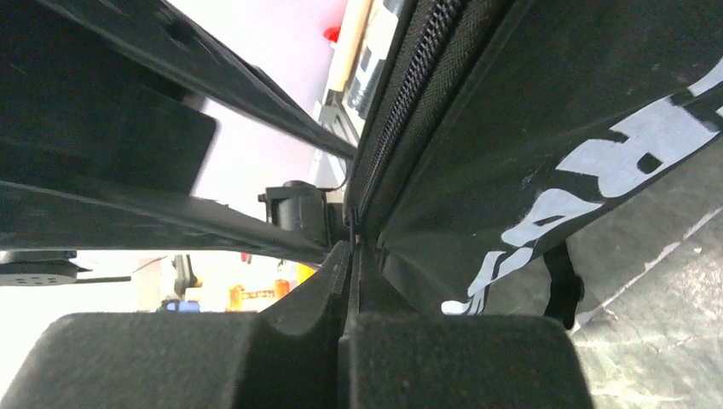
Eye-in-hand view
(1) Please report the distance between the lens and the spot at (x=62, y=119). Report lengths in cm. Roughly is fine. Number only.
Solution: 11
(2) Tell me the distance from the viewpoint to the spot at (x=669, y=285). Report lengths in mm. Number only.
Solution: 197
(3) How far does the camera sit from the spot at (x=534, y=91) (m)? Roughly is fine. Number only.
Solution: 0.13
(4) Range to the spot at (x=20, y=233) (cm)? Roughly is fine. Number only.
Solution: 10
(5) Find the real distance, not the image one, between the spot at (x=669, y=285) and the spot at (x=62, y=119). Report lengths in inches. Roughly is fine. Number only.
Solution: 11
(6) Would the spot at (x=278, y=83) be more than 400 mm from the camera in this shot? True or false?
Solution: true
